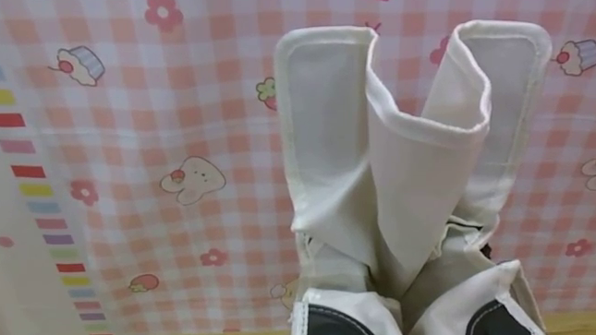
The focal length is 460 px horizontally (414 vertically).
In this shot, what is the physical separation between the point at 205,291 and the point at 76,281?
0.172m

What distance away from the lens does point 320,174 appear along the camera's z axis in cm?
31.9

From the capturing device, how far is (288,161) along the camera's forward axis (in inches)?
12.40

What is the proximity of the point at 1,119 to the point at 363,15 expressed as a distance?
39.2cm

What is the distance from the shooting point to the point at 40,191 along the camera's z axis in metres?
0.570

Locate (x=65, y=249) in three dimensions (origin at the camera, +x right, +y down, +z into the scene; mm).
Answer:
(-300, 119, 620)

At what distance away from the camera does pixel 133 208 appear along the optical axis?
56.5cm

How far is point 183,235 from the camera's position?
0.601 meters

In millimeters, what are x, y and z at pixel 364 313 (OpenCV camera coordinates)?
(40, 99, 272)

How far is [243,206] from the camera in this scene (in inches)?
23.46

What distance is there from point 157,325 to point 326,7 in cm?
54.7

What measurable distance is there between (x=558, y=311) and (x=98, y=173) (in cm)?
68.3

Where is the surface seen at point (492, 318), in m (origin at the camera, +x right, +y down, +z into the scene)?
(0.117, 0.101, 0.260)

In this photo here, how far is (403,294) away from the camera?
35.9 cm

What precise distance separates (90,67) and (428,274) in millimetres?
394

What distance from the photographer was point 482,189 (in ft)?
1.009

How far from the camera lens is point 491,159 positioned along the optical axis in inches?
11.72
